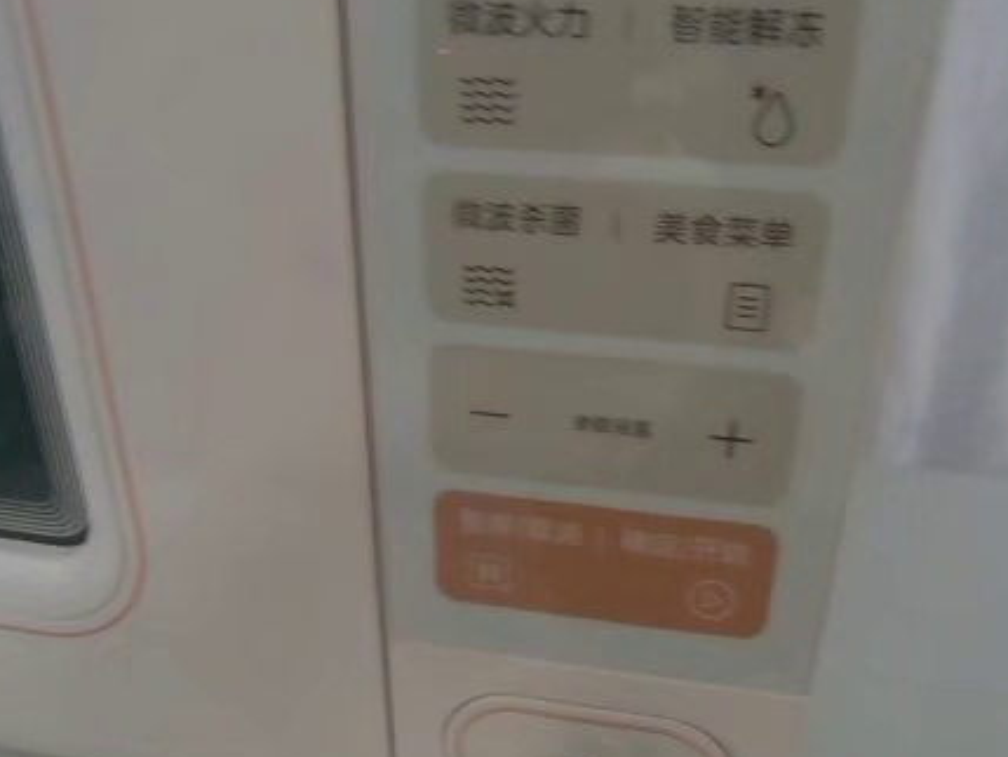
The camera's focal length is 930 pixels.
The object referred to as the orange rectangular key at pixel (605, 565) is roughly 59 millimeters long.
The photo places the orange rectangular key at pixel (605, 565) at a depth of 161 millimeters.
